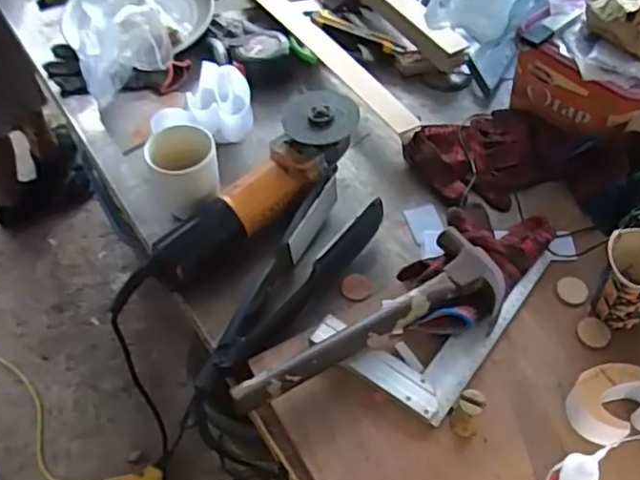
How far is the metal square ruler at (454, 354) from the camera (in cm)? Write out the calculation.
Edges: (547, 253), (428, 423)
Real size ≈ 21.5 cm
Size in the image = √((547 - 428)² + (423 - 253)²) = 208 px
Focal length ≈ 650 px
Depth = focal length · real size / size in the image = 650 · 21.5 / 208 = 67.2 cm
